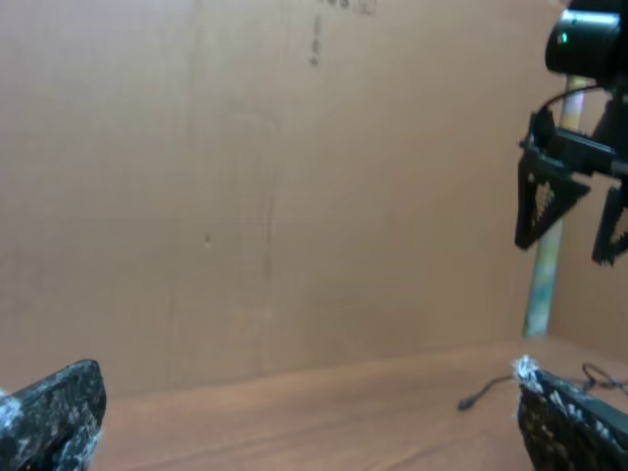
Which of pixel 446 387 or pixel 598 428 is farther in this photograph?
pixel 446 387

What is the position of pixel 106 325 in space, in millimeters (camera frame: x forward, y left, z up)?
(582, 283, -123)

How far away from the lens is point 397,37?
0.742m

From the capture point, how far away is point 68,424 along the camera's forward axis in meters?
0.082

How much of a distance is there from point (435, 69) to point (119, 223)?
607 mm

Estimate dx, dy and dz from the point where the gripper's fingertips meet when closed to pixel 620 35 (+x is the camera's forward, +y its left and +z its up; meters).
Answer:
(0.246, -0.250, 0.197)

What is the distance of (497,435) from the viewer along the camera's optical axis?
57.3 cm

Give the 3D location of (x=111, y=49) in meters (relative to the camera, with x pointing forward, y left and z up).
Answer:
(0.544, 0.259, 0.239)

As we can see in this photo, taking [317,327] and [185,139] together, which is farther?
[317,327]

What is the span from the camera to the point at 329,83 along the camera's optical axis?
69.2 cm

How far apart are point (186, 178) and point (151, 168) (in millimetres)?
49

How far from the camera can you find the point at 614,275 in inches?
35.27

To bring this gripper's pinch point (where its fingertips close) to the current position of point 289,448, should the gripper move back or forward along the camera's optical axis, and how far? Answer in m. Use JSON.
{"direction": "forward", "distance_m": 0.417}

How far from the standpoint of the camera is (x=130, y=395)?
0.604m

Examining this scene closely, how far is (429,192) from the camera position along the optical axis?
0.819 m

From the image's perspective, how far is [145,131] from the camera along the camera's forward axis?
22.64 inches

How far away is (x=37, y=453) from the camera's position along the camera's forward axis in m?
0.075

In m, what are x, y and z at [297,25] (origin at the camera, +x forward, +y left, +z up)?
(0.655, 0.025, 0.324)

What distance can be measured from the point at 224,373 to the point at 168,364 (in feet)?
0.294

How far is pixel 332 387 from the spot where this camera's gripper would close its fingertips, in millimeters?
614

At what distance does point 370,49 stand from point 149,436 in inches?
26.26

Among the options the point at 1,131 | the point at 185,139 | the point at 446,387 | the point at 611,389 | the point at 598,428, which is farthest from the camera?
the point at 611,389

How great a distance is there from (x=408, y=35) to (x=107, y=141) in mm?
534

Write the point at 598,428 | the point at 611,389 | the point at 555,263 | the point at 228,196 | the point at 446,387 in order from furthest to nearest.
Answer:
1. the point at 555,263
2. the point at 611,389
3. the point at 446,387
4. the point at 228,196
5. the point at 598,428

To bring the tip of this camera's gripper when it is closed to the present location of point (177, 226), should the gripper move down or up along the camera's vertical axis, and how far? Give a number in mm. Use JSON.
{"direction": "up", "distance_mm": 46}

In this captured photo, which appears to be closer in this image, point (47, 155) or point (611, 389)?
point (47, 155)

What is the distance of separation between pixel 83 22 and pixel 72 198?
21.8 cm
